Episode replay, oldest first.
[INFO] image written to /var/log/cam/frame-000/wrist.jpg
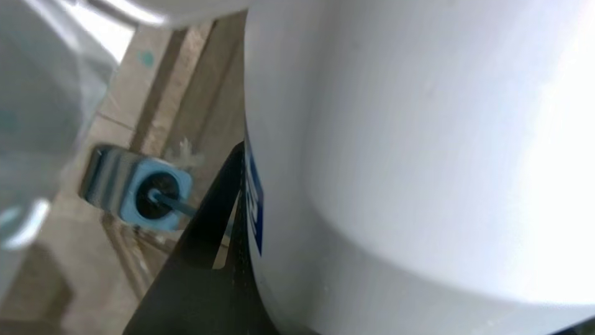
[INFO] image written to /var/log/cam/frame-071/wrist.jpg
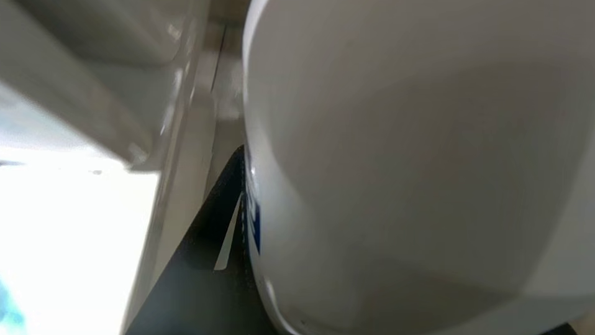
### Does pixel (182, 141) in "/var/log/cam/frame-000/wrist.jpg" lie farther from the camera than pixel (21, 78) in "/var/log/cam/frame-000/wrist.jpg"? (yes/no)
yes

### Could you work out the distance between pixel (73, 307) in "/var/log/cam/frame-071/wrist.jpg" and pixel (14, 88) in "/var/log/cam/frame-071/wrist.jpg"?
9.3 in

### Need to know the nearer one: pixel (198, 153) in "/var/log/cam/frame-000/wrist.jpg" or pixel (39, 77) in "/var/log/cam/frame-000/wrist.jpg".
pixel (39, 77) in "/var/log/cam/frame-000/wrist.jpg"

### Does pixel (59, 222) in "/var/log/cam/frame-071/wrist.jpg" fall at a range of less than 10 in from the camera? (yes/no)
no

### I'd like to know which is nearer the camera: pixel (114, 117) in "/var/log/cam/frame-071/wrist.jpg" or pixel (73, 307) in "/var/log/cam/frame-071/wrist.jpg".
pixel (114, 117) in "/var/log/cam/frame-071/wrist.jpg"

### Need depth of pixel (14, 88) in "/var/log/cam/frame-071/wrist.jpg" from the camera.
7.1 in

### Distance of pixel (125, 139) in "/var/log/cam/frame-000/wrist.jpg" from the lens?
30.9 in

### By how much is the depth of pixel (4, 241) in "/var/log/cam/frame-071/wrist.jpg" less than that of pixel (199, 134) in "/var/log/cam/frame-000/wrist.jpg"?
21.8 in

